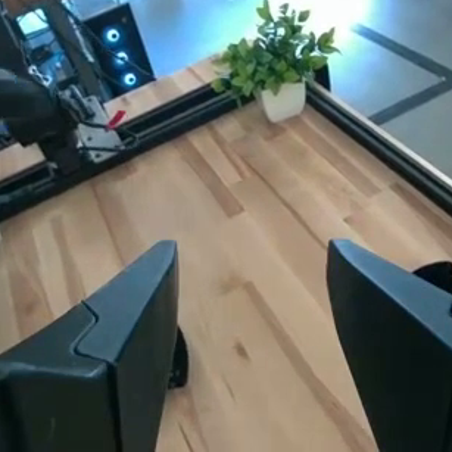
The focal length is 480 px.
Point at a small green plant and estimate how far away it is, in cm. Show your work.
Position in the image: (276, 55)
Endpoints: (244, 98), (308, 16)
Apparent size = √((308 - 244)² + (98 - 16)²) = 104 px
Physical size ≈ 14.8 cm
Distance from the camera = focal length · physical size / apparent size = 480 · 14.8 / 104 = 68.3 cm
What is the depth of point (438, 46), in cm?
227.0
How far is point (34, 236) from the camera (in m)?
0.666
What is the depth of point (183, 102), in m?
0.792
